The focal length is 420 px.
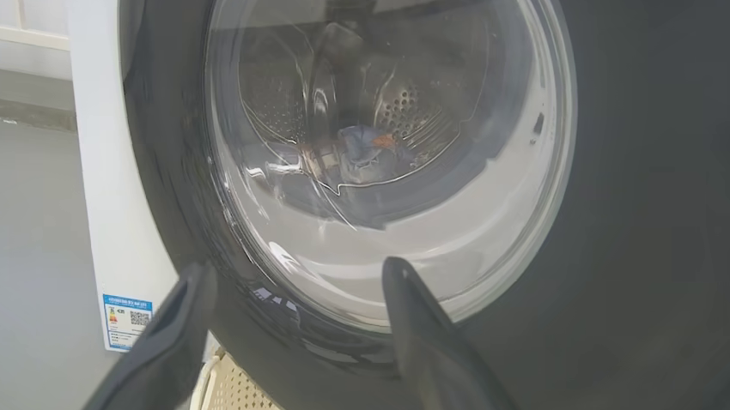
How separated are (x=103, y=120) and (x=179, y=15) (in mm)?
144

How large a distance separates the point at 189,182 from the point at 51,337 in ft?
1.317

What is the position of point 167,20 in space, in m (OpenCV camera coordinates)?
(-0.163, -0.154, 0.324)

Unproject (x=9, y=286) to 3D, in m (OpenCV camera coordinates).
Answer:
(-0.580, 0.135, 0.608)

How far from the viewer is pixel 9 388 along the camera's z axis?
0.483 metres

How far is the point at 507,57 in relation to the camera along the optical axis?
0.412 m

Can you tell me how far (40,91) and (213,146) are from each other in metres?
0.996

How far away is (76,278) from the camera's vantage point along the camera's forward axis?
65.7cm

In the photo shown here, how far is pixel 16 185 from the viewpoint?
81.2cm

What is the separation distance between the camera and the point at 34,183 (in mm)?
832

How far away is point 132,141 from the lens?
38.0 centimetres

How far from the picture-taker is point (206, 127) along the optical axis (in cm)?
38.0

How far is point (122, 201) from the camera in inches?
17.06

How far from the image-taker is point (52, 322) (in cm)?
58.1

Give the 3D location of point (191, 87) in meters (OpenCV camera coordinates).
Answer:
(-0.159, -0.108, 0.364)

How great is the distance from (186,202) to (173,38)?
0.149m

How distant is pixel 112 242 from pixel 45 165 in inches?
25.50
